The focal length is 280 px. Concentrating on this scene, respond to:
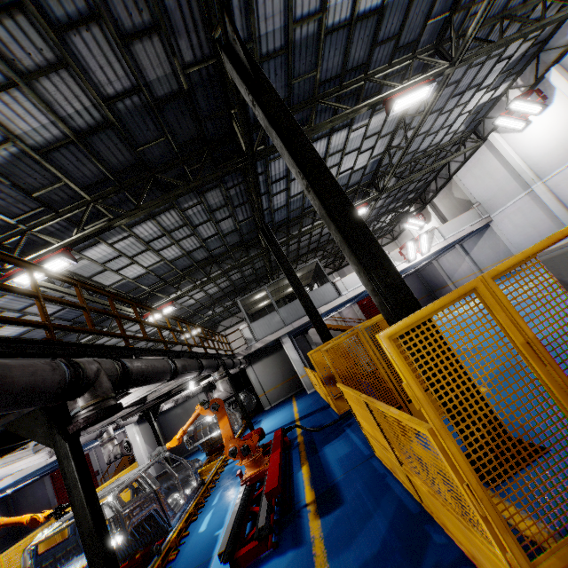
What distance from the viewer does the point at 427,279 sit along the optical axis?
100 ft

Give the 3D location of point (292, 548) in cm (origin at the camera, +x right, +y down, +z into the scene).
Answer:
(12, 391, 420)

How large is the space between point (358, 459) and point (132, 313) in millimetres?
12602

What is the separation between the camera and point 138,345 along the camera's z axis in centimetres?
2347

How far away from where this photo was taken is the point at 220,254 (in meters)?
15.9

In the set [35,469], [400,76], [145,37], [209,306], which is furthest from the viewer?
[209,306]

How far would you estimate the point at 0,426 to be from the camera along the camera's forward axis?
3.74 meters

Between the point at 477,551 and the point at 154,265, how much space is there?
45.7 feet

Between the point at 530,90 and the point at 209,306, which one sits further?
the point at 209,306

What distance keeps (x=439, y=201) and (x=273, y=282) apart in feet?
52.4

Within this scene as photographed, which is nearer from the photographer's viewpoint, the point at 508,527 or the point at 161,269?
the point at 508,527

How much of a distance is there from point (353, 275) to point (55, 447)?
1729 cm

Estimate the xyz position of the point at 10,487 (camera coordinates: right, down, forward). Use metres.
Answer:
(-18.23, 13.56, 18.91)

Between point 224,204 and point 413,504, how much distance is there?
36.6ft

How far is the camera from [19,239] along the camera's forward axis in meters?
7.98

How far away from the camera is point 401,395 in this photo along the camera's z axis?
230 inches

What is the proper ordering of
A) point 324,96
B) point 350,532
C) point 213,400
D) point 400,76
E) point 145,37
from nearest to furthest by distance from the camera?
point 350,532
point 145,37
point 213,400
point 324,96
point 400,76

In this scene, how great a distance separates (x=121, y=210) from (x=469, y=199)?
22671 mm

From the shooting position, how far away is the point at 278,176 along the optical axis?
12.1m

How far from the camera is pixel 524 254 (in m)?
2.36

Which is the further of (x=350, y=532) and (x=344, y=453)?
(x=344, y=453)

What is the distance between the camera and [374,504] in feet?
13.7

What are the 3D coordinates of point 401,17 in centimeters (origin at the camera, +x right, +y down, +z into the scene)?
(337, -764, 814)
